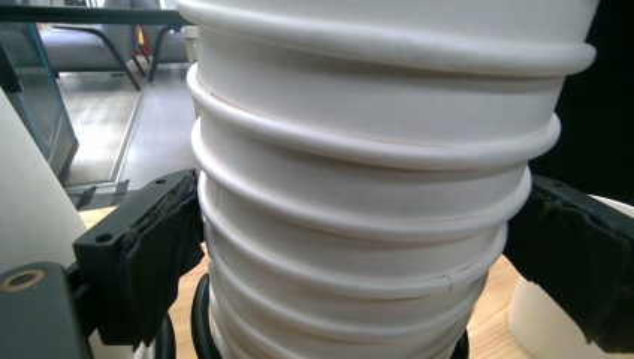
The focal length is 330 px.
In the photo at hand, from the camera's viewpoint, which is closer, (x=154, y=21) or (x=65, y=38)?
(x=154, y=21)

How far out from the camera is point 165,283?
7.6 cm

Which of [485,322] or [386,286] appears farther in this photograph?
[485,322]

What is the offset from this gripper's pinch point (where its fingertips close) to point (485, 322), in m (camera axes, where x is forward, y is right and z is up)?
(0.157, 0.131, -0.112)

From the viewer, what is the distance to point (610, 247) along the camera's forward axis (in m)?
0.066

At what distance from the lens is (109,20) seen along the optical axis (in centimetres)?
86.1

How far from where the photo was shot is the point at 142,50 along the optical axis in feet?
10.924

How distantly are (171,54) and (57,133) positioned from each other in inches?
70.36

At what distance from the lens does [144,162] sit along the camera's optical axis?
1790 millimetres

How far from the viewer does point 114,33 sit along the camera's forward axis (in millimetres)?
2734

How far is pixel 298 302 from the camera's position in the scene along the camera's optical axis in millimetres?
60

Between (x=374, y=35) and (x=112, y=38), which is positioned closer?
(x=374, y=35)

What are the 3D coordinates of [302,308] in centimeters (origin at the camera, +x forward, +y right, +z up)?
(6.0, -0.3, -2.4)

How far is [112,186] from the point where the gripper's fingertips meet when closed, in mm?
1769

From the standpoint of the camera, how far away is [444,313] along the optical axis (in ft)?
0.213

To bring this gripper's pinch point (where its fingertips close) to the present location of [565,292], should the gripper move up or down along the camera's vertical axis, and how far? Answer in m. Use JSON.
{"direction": "down", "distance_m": 0.019}

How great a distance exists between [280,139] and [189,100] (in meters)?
2.938

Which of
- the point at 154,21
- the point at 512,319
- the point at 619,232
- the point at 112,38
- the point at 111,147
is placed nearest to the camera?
the point at 619,232

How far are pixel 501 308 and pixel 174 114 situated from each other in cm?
254.4

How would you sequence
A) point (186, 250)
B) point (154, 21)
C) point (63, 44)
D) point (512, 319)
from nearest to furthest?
point (186, 250) → point (512, 319) → point (154, 21) → point (63, 44)

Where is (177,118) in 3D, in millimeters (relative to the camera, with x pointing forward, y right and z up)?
(2353, -1016, 442)

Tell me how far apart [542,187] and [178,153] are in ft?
6.667

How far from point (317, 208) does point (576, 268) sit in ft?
0.213

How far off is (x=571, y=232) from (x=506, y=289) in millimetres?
274

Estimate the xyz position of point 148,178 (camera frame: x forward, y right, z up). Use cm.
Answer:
(164.7, -85.6, 0.5)

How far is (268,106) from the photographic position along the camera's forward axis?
47 mm

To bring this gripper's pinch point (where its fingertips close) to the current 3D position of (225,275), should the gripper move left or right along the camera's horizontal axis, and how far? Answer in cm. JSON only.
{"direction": "left", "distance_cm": 2.9}
